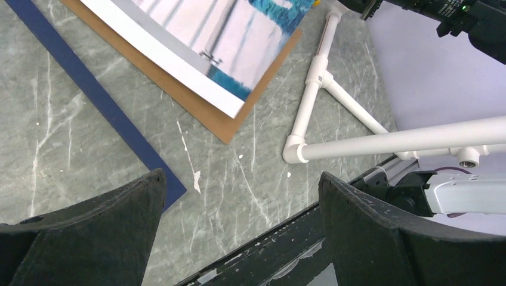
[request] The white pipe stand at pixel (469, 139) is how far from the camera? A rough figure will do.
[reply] Approximately 25cm.
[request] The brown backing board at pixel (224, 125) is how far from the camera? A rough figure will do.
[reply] Approximately 41cm.
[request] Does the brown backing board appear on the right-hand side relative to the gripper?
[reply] No.
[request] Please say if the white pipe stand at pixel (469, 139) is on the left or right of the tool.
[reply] Right.
